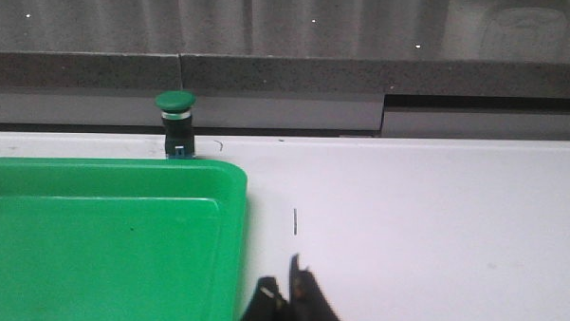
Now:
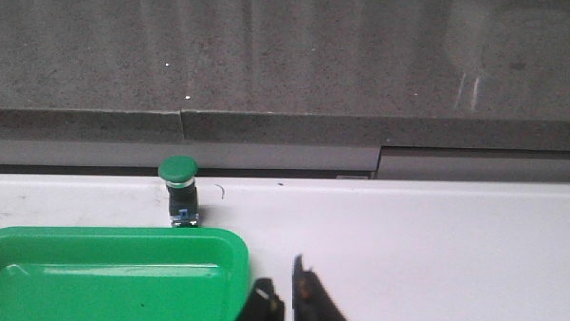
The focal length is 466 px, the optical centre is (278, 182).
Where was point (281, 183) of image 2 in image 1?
[281, 140]
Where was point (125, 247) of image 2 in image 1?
[116, 177]
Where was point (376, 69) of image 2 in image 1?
[377, 32]
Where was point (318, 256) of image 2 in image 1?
[321, 194]
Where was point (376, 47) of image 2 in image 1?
[375, 19]
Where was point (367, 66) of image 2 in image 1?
[368, 30]
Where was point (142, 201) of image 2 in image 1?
[137, 152]
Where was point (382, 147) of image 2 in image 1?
[386, 99]
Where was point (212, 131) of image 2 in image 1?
[211, 78]
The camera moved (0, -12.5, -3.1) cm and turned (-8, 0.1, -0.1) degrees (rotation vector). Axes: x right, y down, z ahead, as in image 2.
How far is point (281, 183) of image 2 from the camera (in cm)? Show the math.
Same point in image 1: (281, 140)
Lens distortion: small
With the camera's turn undone = (281, 140) rotated by (8, -0.1, 0.1) degrees = (280, 73)
Parallax in y = 73 - 183 = -110 px
Pixels from centre = 73 - 182 = -109 px
Depth = (focal length * move down - pixels from centre * move ahead) / parallax = (466 * (-12.5) - (-109) * (-3.1)) / (-110) = (-5825 - 337.9) / (-110) = -6162.9 / (-110) = 56.0 cm
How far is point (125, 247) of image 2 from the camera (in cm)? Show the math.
Same point in image 1: (116, 177)
Lens distortion: small
With the camera's turn undone = (116, 177) rotated by (8, -0.1, 0.1) degrees = (113, 111)
Parallax in y = 111 - 247 = -136 px
Pixels from centre = 111 - 182 = -71 px
Depth = (focal length * move down - pixels from centre * move ahead) / parallax = (466 * (-12.5) - (-71) * (-3.1)) / (-136) = (-5825 - 220.1) / (-136) = -6045.1 / (-136) = 44.4 cm
